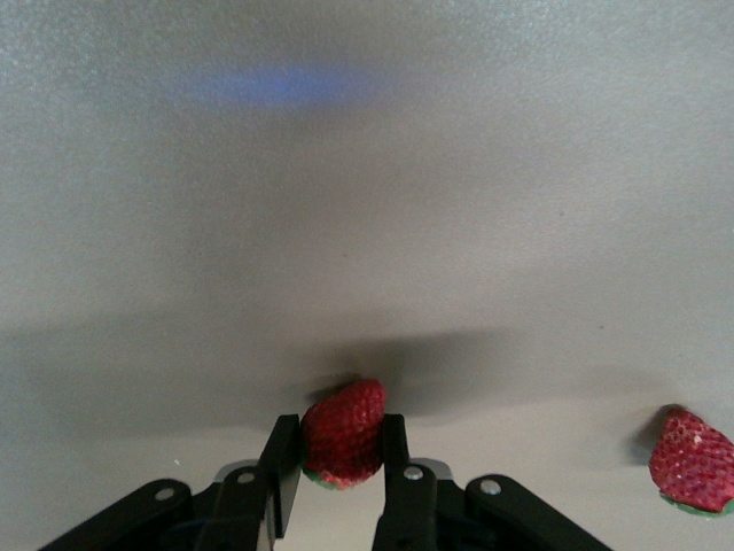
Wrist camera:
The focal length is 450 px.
red strawberry visible:
YES
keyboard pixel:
no keyboard in view
camera depth of pixel (148, 198) (inches):
4.8
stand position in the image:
no stand visible
